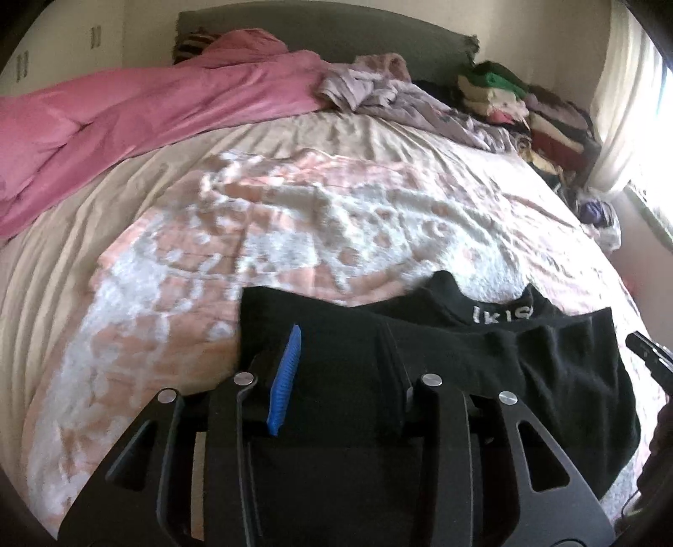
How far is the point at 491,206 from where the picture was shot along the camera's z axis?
0.39m

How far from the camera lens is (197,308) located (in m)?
0.18

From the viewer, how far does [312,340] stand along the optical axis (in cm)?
14.3

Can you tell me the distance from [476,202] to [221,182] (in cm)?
38.9

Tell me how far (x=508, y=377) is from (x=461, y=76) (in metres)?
1.96

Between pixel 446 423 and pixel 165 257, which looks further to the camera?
pixel 165 257

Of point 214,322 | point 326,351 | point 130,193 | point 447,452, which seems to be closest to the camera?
point 447,452

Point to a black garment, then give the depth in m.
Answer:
(484,370), 0.152 m

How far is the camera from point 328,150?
1.461 feet

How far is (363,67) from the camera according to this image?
1.11m

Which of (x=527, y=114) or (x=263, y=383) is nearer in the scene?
(x=263, y=383)

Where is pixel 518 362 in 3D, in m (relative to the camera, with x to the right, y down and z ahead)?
(0.142, 0.073, 0.156)

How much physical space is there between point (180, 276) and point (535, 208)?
0.66 meters

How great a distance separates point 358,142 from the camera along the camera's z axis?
492mm

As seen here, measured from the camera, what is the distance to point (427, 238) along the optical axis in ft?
0.93

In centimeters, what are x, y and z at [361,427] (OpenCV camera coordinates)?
(1.2, 7.6, 10.8)

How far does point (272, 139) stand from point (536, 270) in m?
0.52

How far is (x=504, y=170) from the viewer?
59.4cm
